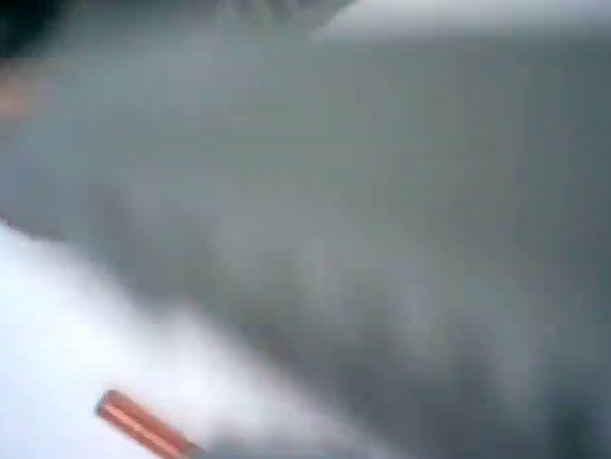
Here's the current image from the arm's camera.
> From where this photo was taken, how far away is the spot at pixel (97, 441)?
Approximately 18.8 centimeters.
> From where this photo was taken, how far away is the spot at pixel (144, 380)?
Approximately 20.8 centimeters.
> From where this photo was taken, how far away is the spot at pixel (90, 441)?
Approximately 18.7 centimeters.
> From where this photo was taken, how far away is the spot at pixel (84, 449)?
Approximately 18.5 centimeters.
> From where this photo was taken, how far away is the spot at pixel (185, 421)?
Approximately 19.9 centimeters.
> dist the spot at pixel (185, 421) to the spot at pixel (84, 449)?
My estimate is 4.1 centimeters.
